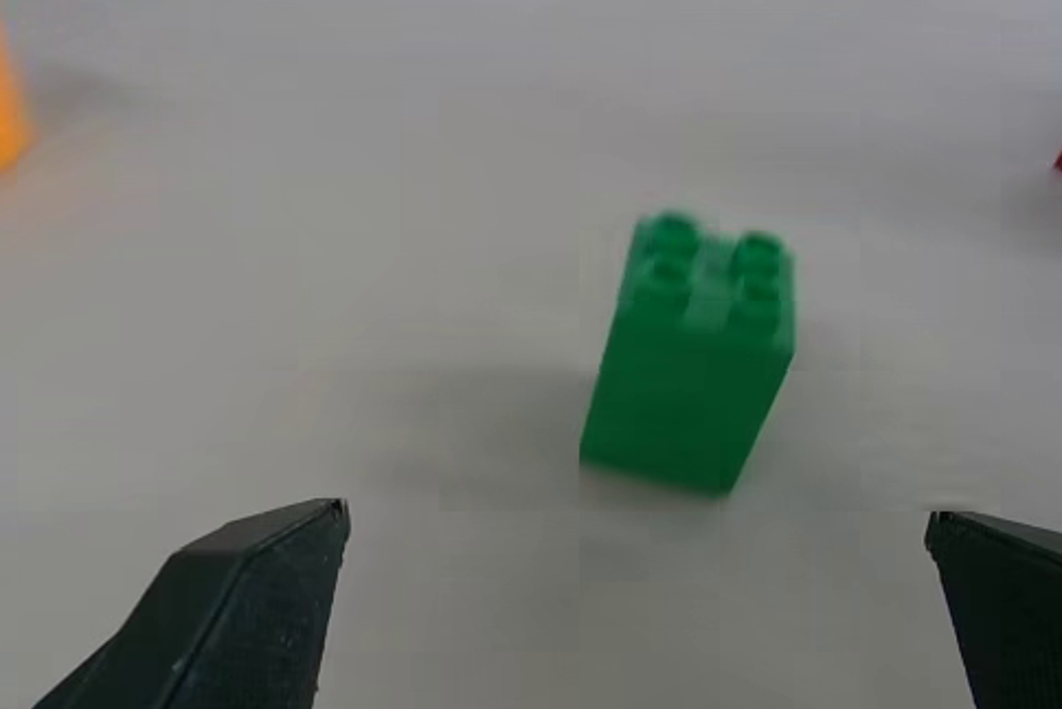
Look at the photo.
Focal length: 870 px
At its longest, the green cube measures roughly 5 centimeters.
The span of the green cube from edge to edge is 3 centimeters.
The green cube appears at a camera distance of 14 centimeters.
